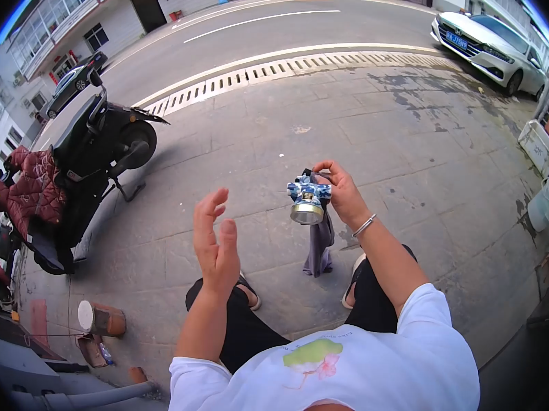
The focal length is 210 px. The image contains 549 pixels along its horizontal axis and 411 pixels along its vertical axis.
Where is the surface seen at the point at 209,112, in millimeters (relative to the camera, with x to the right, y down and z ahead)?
(-576, -829, 1691)

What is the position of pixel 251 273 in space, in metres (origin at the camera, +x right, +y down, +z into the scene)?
(-0.100, 0.299, 0.891)

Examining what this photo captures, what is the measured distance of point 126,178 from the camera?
4.489ft

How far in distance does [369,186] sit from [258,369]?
1002 mm

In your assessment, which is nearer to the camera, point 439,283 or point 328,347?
point 328,347

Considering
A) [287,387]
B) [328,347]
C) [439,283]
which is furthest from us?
[439,283]

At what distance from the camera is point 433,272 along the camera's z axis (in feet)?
2.386

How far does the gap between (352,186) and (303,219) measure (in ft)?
0.355

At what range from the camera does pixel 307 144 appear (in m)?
1.273

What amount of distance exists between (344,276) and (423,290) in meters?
0.574

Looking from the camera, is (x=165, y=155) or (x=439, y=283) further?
(x=165, y=155)

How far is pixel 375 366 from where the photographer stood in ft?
0.620

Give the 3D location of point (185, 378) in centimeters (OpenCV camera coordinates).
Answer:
(-13.8, 26.8, 22.4)

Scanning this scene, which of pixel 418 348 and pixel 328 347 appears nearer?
pixel 418 348

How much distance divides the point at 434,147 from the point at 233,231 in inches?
57.56

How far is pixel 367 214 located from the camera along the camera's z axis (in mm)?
340

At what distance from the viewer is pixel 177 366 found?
0.253 meters

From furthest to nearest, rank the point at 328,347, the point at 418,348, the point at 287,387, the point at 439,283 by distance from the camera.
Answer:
1. the point at 439,283
2. the point at 328,347
3. the point at 287,387
4. the point at 418,348

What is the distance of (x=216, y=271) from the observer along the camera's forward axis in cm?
24.6

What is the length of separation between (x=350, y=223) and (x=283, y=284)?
0.592 m

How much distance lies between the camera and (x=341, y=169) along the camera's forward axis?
0.358m

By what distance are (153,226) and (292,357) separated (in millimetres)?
1181

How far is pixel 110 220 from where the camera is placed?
3.924 feet
